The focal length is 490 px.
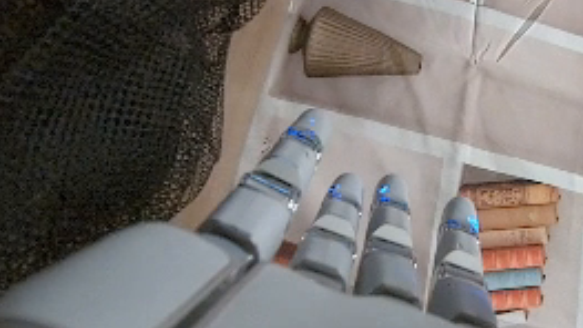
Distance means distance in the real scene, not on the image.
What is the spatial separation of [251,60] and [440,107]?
0.618ft

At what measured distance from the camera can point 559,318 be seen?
17.06 inches

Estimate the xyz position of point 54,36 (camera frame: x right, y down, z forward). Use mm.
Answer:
(-73, -38, 189)

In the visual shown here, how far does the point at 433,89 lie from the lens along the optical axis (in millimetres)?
497

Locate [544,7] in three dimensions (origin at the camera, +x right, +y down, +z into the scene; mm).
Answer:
(283, -164, 508)

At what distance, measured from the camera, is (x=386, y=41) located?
51.4 cm

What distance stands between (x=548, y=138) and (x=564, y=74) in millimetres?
73

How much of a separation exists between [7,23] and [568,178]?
46.9cm

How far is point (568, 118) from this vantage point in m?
0.48

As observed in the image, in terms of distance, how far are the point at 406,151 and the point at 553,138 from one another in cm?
15.9

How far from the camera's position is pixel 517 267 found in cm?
44.8

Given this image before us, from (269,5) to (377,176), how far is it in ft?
0.58

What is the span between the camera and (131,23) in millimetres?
213

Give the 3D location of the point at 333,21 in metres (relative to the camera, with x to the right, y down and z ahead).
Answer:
(0.049, -0.138, 0.526)

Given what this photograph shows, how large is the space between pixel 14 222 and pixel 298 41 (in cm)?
37.5

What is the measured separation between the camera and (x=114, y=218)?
22.3 centimetres

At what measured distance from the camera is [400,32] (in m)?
0.52

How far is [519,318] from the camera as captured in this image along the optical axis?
438mm
